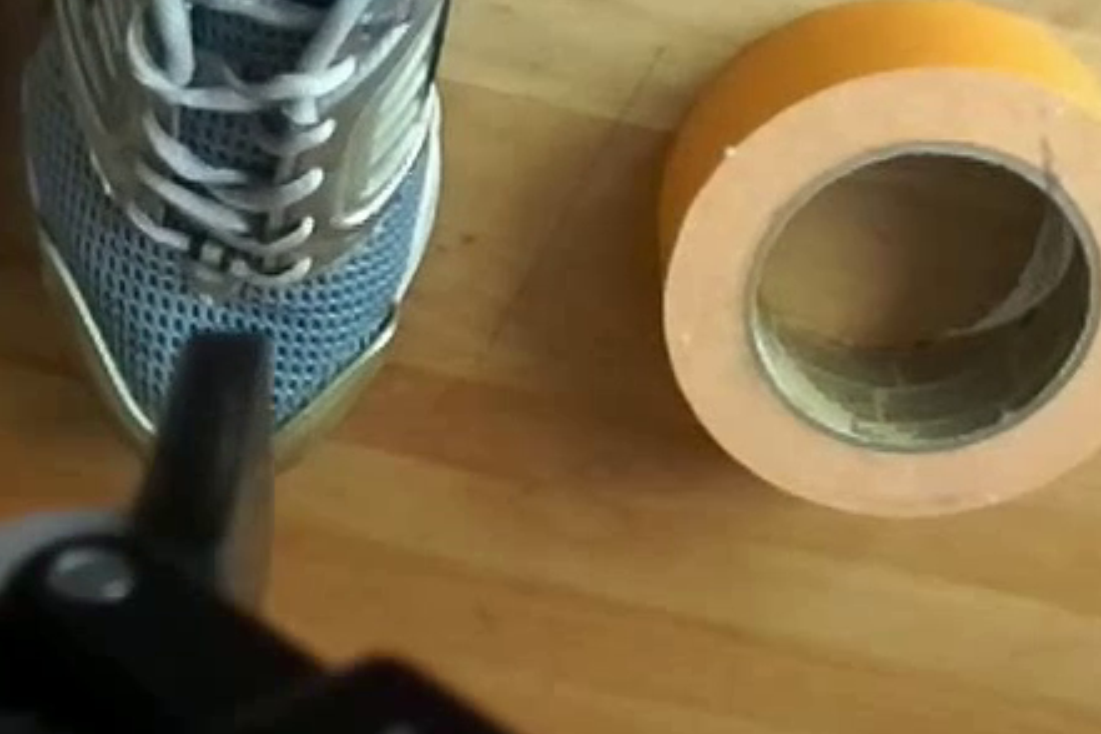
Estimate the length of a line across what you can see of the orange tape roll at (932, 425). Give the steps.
True size ≈ 12.3 cm
Edge pixels: (867, 1), (968, 505)
Apparent size = sqrt((968 - 867)^2 + (505 - 1)^2) = 514 px
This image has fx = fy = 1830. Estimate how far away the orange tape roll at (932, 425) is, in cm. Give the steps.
Distance from the camera = focal length * true size / apparent size = 1830 * 12.3 / 514 = 43.8 cm
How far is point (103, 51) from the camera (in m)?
0.38
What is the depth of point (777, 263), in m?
0.47
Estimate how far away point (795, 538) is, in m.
0.51
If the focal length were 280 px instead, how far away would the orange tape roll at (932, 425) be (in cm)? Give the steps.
Distance from the camera = focal length * true size / apparent size = 280 * 12.3 / 514 = 6.7 cm
